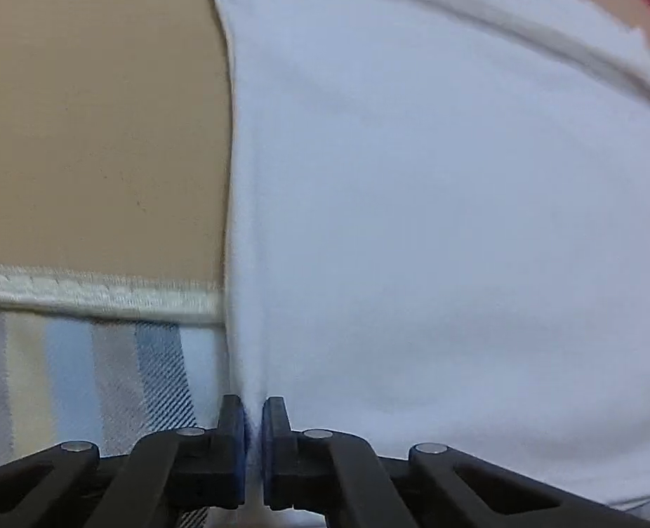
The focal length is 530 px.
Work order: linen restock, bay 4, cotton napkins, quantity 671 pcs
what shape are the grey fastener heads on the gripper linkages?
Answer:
They are round, seen as flattened ovals from this angle.
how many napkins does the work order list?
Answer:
The work order lists 671 pcs.
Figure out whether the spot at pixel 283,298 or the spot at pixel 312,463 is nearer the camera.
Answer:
The spot at pixel 312,463
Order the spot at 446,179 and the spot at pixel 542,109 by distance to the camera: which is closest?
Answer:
The spot at 446,179
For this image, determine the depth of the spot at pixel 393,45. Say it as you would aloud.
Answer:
Twelve inches
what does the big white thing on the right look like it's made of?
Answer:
It looks like soft, smooth fabric.
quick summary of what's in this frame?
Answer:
A close view of a black two-finger gripper at the edge of a large white cloth, with a tan cloth with a pale trimmed edge and a striped cloth to the left.
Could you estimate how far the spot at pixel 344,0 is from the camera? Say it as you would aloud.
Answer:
Thirteen inches
